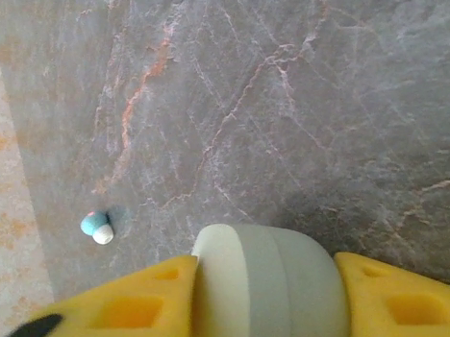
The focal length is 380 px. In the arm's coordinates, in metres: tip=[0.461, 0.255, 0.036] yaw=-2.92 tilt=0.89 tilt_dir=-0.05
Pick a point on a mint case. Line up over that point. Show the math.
Mint case: pixel (268, 302)
Going straight down, the gripper lands at: (315, 251)
Gap right in the picture: about 0.015 m, after correcting for the viewing angle (in raw pixels, the point is left of the landing spot)
Gap up in the picture: about 0.008 m, after correcting for the viewing angle (in raw pixels, the point is below the landing spot)
Picture right, in the arm's axes = (cos(yaw), sin(yaw)) = (cos(-2.92), sin(-2.92)) = (-0.976, -0.220)
Picture up, in the arm's axes = (-sin(yaw), cos(yaw)) = (0.220, -0.976)
Move = gap right * picture right + gap up * picture up = 0.015 * (-0.976, -0.220) + 0.008 * (0.220, -0.976) = (-0.013, -0.011) m
Goal = tip + move = (0.461, 0.255) + (-0.013, -0.011) = (0.448, 0.244) m
Length of the move = sqrt((-0.013)^2 + (-0.011)^2) = 0.017 m
Lined up before moving (within 0.02 m)? 0.017 < 0.02, so yes
